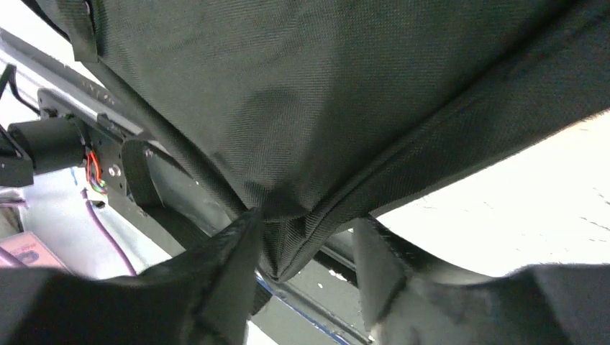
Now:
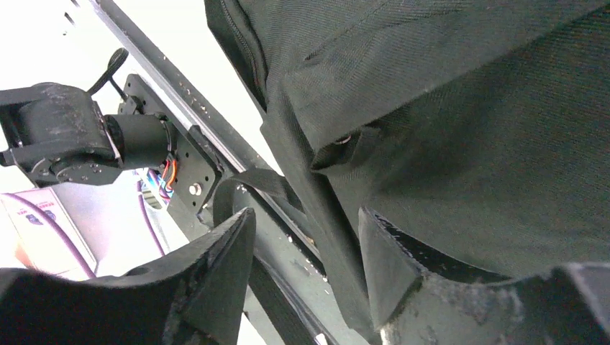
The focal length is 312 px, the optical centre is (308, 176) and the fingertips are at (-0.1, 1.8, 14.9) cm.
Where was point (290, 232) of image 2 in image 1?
[196, 176]
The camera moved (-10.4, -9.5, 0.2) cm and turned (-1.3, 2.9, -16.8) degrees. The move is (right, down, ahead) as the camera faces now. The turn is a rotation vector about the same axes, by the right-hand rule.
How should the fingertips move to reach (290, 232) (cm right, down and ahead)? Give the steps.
Same point in image 1: (196, 176)
Lens distortion: small
Without the rotation = (196, 176) rotated by (1.3, -2.9, 16.8) degrees = (184, 134)
Parallax in x = 184 - 290 = -106 px
Pixels from centre = 184 - 308 = -124 px
Depth = (focal length * move right - pixels from centre * move ahead) / parallax = (312 * (-10.4) - (-124) * 0.2) / (-106) = (-3244.8 - (-24.8)) / (-106) = -3220 / (-106) = 30.4 cm
Right of the camera = (x - centre x) * depth / focal length = (290 - 308) * 30.4 / 312 = -1.8 cm
Down from the camera = (y - centre y) * depth / focal length = (232 - 176) * 30.4 / 312 = 5.5 cm
Offset = (right, down, depth) - fingertips = (-1.8, 5.5, 30.4) - (-0.1, 1.8, 14.9) = (-1.7, 3.7, 15.5) cm
Between the fingers? no
